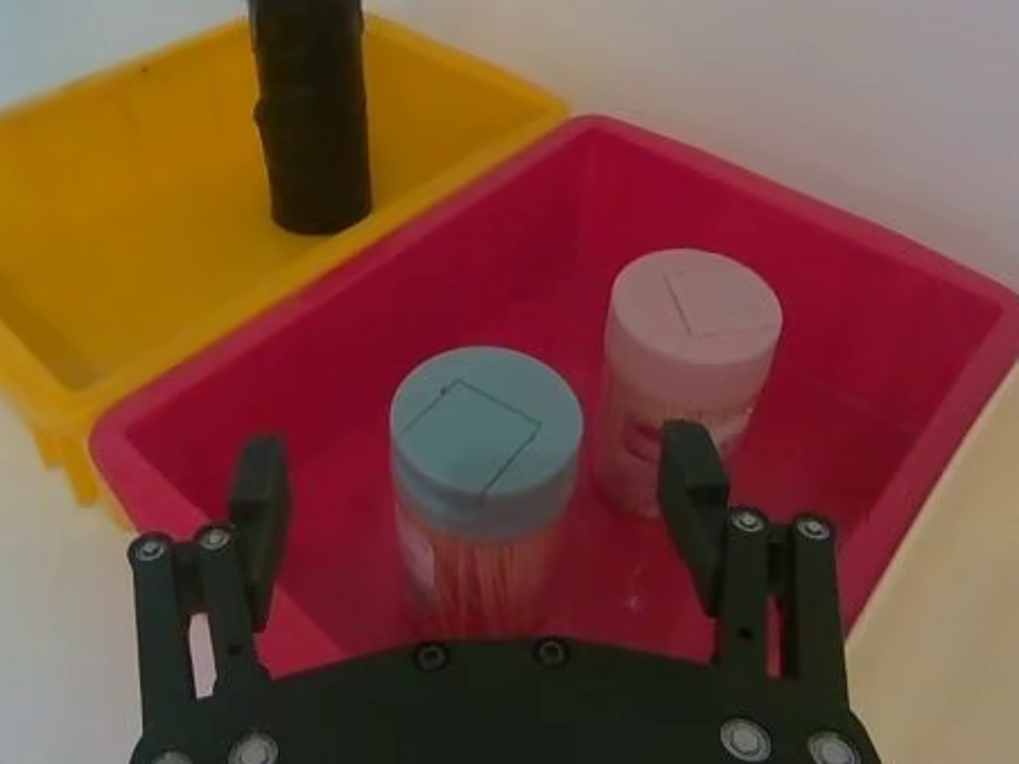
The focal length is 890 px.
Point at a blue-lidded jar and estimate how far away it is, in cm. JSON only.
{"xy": [484, 471], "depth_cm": 20.8}
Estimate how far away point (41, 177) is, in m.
0.378
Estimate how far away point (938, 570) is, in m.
0.267
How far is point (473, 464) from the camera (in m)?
0.210
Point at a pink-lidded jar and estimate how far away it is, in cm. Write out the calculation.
Location: (692, 371)
Edges: (607, 373), (757, 396)
Apparent size = sqrt((757 - 607)^2 + (396 - 373)^2) = 152 px
Physical size: about 4.2 cm
Distance = focal length * physical size / apparent size = 890 * 4.2 / 152 = 24.6 cm
